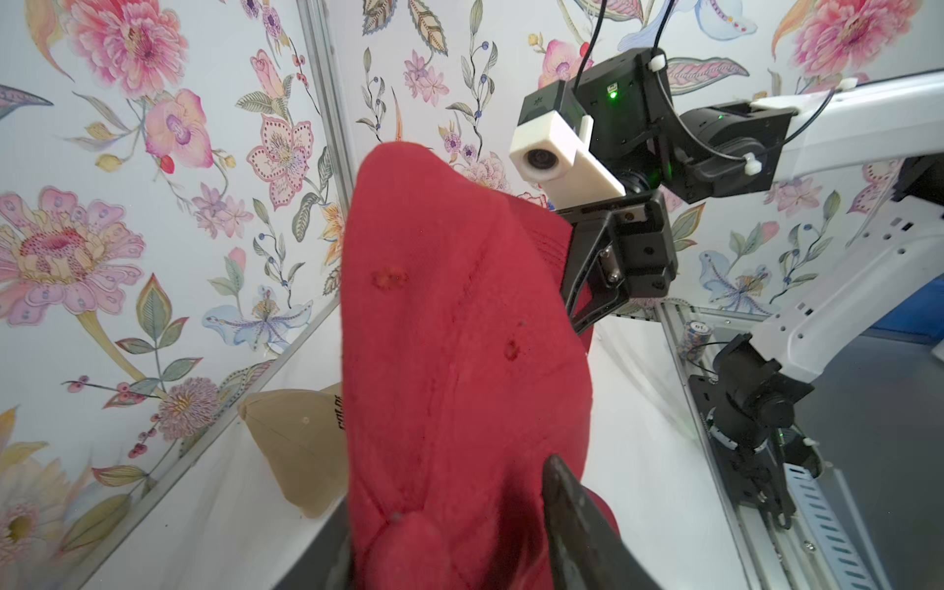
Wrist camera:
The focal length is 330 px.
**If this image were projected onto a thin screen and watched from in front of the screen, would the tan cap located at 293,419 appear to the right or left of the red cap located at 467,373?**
Left.

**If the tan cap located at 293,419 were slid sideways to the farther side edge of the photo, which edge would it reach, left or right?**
Right.

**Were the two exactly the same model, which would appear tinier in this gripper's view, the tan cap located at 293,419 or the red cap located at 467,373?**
The tan cap.

